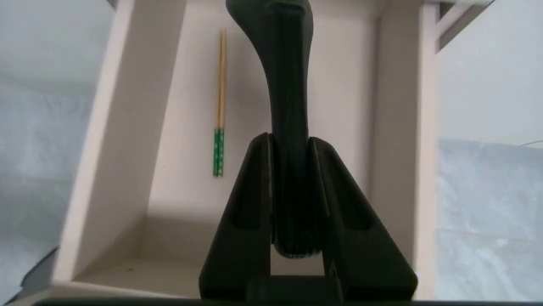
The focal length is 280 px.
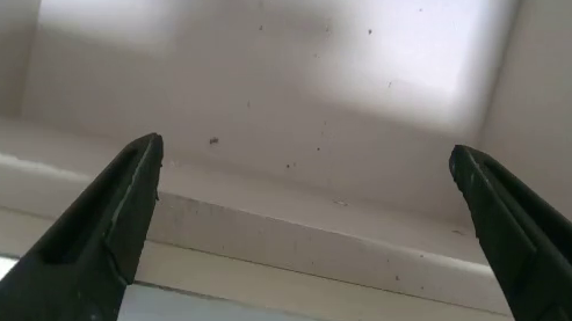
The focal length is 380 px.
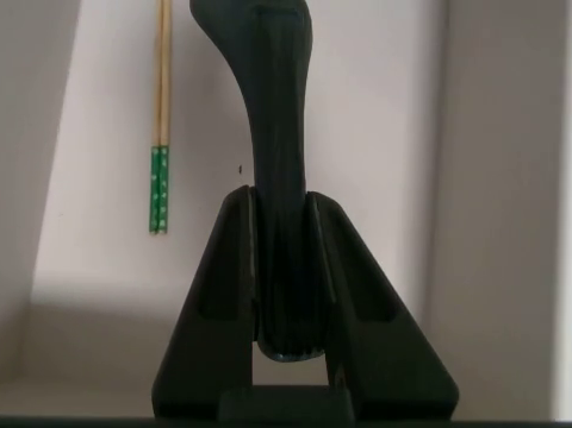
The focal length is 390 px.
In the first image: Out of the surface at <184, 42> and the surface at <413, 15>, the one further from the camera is the surface at <184, 42>.
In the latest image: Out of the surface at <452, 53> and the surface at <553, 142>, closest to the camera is the surface at <553, 142>.
